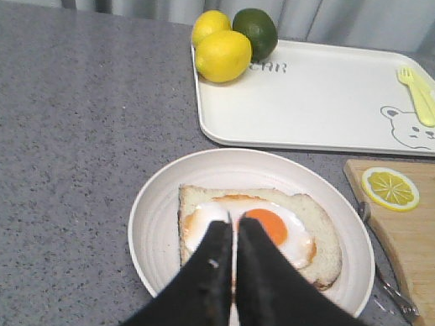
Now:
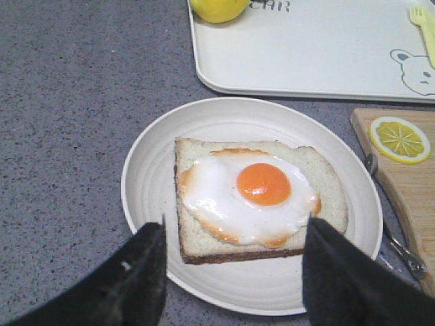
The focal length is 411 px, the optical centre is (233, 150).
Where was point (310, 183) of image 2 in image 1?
[305, 228]
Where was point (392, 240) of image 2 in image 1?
[385, 284]
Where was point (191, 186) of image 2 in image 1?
[193, 230]
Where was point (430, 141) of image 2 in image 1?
[419, 190]
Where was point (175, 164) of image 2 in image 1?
[179, 209]
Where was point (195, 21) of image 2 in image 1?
[199, 81]
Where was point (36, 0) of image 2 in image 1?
[55, 62]
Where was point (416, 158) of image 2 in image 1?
[406, 206]
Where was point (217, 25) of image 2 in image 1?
[220, 84]
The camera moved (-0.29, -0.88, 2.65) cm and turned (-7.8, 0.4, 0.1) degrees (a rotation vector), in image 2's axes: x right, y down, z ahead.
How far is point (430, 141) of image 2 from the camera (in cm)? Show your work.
Match in image 1: (419, 190)
Lens distortion: small
Corrected for the turn = (419, 190) rotated by (7.8, -0.4, -0.1) degrees = (415, 134)
Disparity in x = 415 - 430 = -15 px
Pixels from centre = 415 - 233 = 182 px
Depth = (focal length * move right - pixels from centre * move ahead) / disparity = (411 * (-0.29) - 182 * 2.65) / (-15) = (-119.19 - 482.3) / (-15) = -601.49 / (-15) = 40.1 cm
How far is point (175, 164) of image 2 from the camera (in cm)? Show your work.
Match in image 1: (179, 209)
Lens distortion: small
Corrected for the turn = (179, 209) rotated by (7.8, -0.4, -0.1) degrees = (177, 153)
Disparity in y = 153 - 164 = -11 px
Pixels from centre = 153 - 150 = 3 px
Depth = (focal length * move down - pixels from centre * move ahead) / disparity = (411 * (-0.88) - 3 * 2.65) / (-11) = (-361.68 - 7.95) / (-11) = -369.63 / (-11) = 33.6 cm
